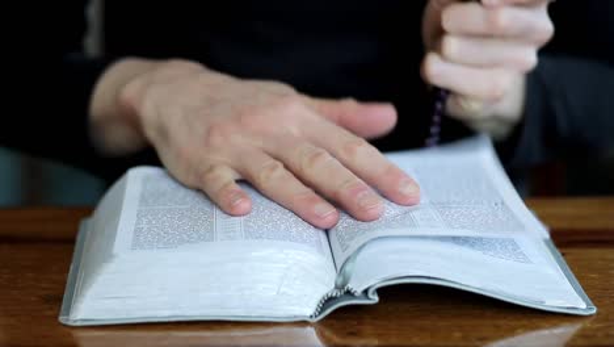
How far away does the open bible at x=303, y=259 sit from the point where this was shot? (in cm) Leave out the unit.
73.2
